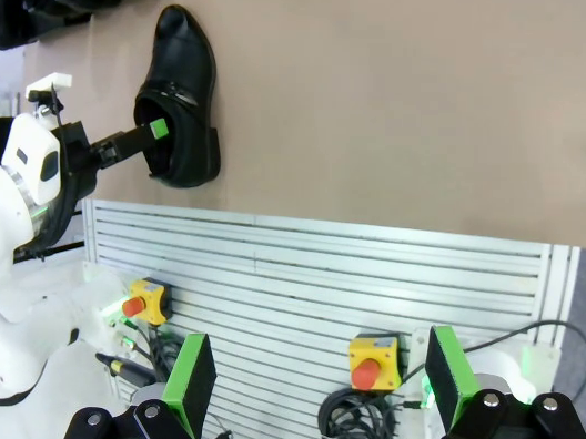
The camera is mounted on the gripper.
> How far does the spot at pixel (466, 299) lie from the point of view of this shot, in centimetres? Roughly is fine.
56 cm
> How do the spot at pixel (137, 147) and the spot at pixel (225, 257) compare, which is closer to the camera?
the spot at pixel (137, 147)
> Would you say the spot at pixel (527, 313) sits under 66 cm away from the camera? Return a boolean.
true
> distance the spot at pixel (242, 420) and the spot at pixel (225, 257)
In centimetres, please. Roughly is fine.
38 cm
> The spot at pixel (307, 375) is how far from the camera, in centimetres? Roughly is fine.
71 cm
> Find the distance between the spot at pixel (242, 420) and the camera. In centimetres, please. Roughly is fine.
81 cm
> distance camera the spot at pixel (102, 19)
In centimetres, please. Roughly is fine.
62 cm
